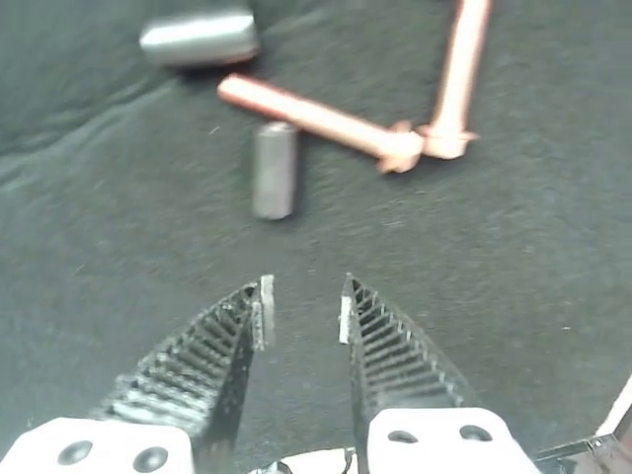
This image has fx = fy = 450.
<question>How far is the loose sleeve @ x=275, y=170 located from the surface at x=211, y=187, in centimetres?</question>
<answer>around 2.8 centimetres</answer>
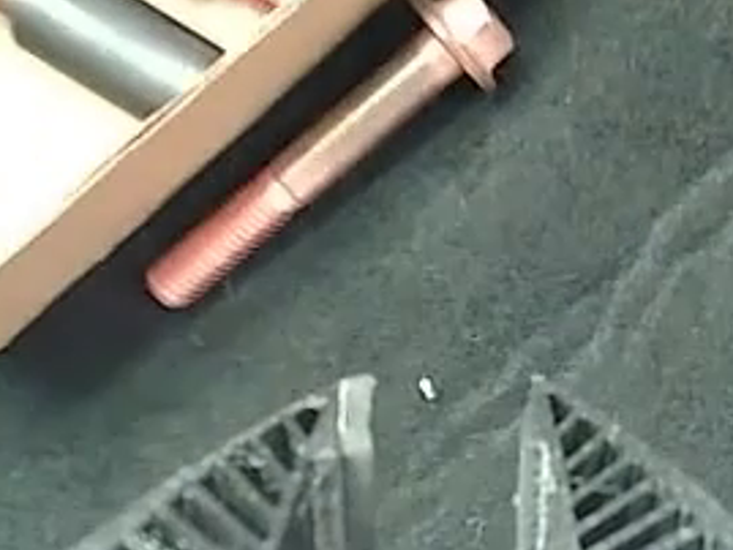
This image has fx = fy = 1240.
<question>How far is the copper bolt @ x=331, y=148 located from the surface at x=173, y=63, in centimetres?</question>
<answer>around 2.6 centimetres</answer>
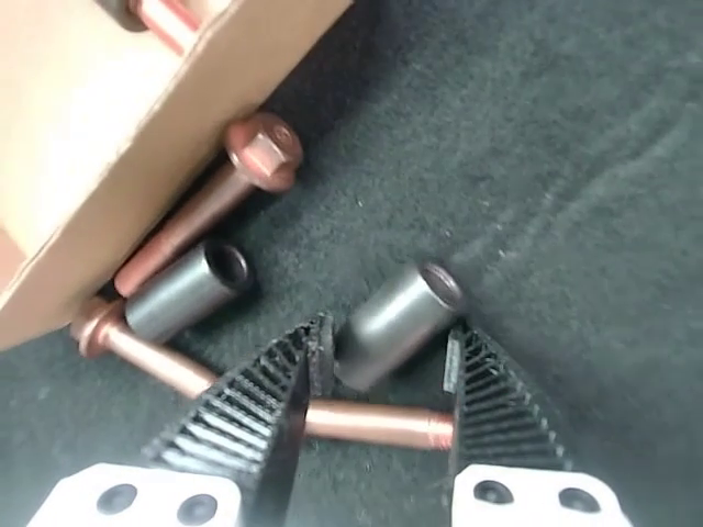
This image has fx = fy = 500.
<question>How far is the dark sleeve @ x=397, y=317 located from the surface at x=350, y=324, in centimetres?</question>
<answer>around 1.2 centimetres</answer>
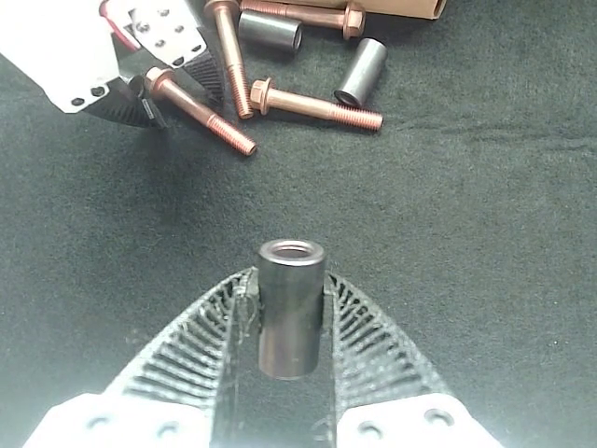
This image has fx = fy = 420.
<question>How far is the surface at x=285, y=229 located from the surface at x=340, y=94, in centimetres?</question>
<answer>around 8.1 centimetres</answer>
